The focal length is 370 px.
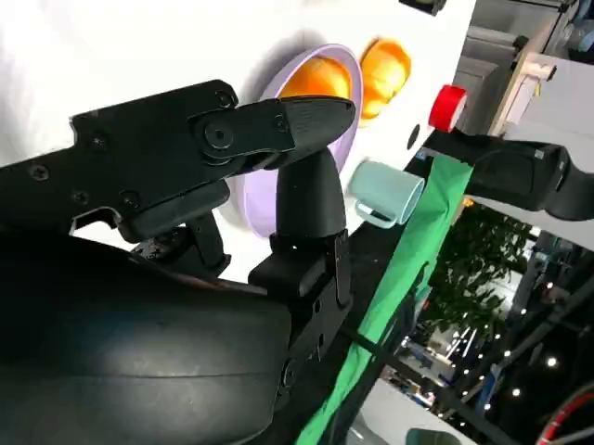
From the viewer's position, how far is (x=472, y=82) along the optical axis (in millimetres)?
1929

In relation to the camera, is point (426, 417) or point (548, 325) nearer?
point (426, 417)

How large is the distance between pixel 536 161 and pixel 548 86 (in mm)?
840

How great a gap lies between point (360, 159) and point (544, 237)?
15.664 feet

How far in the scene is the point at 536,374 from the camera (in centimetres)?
489.0

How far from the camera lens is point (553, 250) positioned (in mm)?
4464

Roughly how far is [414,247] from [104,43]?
3.152ft

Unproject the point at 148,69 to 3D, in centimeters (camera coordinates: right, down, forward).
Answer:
(-8.7, -9.2, 21.2)

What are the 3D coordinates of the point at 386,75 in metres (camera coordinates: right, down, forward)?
(0.102, -0.172, 0.414)

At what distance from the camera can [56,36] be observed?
16.7 centimetres

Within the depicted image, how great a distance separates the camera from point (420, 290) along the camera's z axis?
4.980 feet

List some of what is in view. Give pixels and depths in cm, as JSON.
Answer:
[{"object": "plate", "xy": [255, 195], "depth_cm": 34.8}, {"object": "mug", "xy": [386, 193], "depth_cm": 55.0}]

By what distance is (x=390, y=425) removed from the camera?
1.859 m

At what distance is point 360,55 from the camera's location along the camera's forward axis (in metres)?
0.413

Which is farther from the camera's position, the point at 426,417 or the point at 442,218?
the point at 426,417

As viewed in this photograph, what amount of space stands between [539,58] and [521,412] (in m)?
5.102

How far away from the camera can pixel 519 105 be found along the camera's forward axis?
6.116 feet

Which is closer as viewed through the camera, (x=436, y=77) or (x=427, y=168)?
(x=436, y=77)
